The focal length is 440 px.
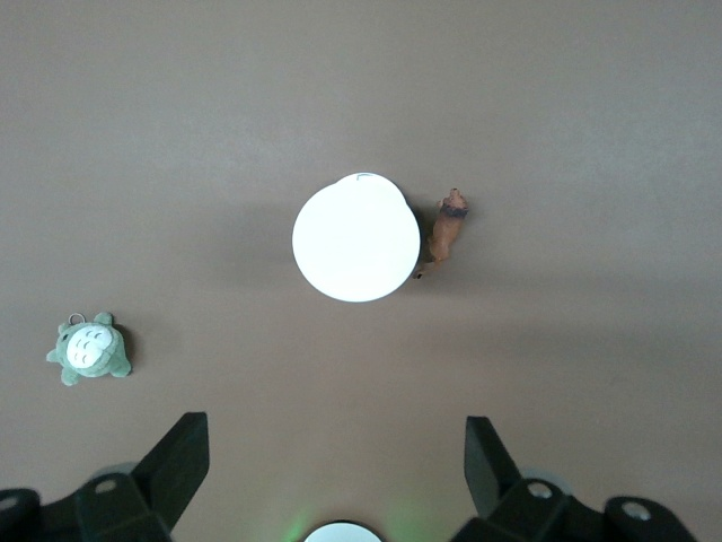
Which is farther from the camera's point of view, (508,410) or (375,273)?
(508,410)

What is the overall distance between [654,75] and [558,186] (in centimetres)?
18.3

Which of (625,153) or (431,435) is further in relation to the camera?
(431,435)

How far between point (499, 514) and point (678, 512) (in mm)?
786

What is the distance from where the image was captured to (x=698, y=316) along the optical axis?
2.015 ft

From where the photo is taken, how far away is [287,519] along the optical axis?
27.39 inches

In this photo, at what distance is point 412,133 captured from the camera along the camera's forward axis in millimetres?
591

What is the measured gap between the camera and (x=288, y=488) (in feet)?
2.251

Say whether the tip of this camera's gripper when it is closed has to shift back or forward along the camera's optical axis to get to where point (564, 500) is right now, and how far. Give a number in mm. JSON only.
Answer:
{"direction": "back", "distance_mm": 62}

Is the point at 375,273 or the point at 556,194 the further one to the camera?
the point at 556,194

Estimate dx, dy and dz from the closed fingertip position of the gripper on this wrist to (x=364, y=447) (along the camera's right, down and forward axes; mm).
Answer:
(11, 201, 505)

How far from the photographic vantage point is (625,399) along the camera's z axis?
63.8cm

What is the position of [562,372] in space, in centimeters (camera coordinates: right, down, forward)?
(28.9, 14.1, 63.6)

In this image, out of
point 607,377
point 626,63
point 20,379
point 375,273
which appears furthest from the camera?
point 20,379

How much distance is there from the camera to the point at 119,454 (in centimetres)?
69.1

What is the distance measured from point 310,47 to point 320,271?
353 millimetres

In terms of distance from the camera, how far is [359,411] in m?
0.660

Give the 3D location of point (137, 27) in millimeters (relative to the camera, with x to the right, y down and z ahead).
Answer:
(-306, -334, 583)

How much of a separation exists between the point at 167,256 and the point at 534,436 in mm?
605

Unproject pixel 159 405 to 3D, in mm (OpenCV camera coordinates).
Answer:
(-317, 201, 673)

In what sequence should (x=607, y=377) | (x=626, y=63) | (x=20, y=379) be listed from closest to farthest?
(x=626, y=63) → (x=607, y=377) → (x=20, y=379)

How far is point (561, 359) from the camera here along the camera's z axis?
633 millimetres

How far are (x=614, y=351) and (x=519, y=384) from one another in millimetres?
143

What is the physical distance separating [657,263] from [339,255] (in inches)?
18.86

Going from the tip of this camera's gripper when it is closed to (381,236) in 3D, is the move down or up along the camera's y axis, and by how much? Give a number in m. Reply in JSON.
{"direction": "up", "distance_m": 0.098}

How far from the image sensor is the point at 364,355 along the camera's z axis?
645mm

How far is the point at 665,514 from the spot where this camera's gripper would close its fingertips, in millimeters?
103
